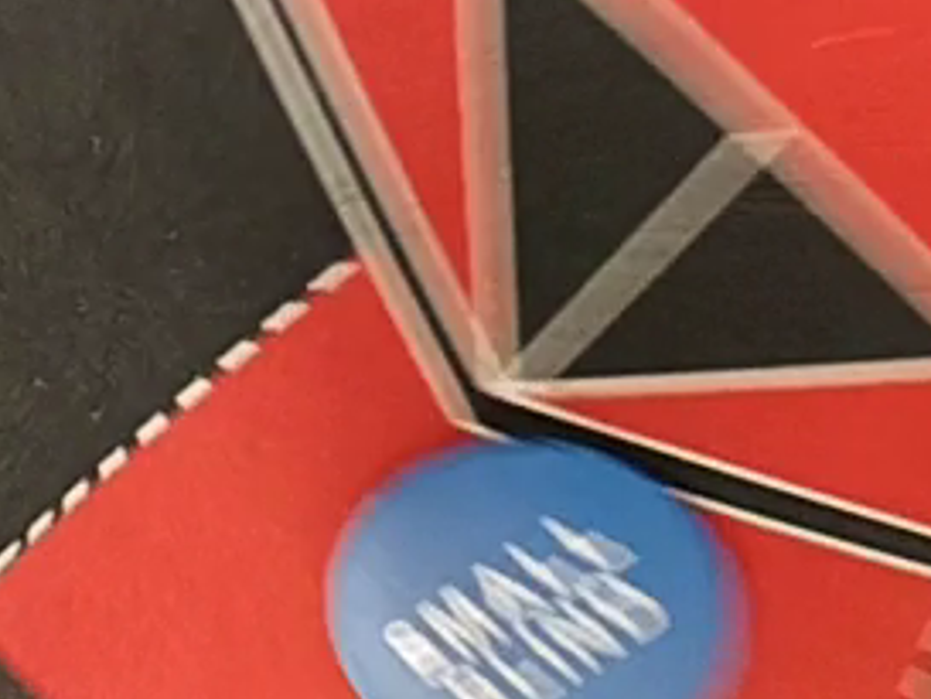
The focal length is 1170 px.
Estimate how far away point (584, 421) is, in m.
0.136
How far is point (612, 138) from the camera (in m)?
0.129
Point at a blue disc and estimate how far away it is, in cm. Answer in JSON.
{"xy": [537, 615], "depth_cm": 13.7}
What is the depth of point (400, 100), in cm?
12.7
